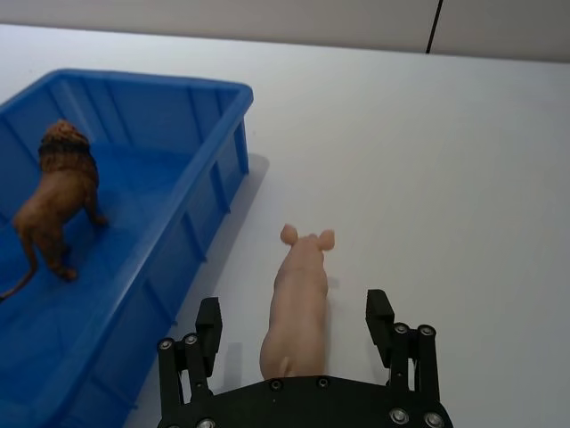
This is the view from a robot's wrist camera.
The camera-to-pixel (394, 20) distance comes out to 0.435 m.
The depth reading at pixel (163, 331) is 0.199 m.
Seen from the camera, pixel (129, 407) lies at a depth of 0.175 m.
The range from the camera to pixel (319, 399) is 0.105 m.
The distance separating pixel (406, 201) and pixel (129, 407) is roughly 0.229 m.
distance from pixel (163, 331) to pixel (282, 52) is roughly 0.388 m
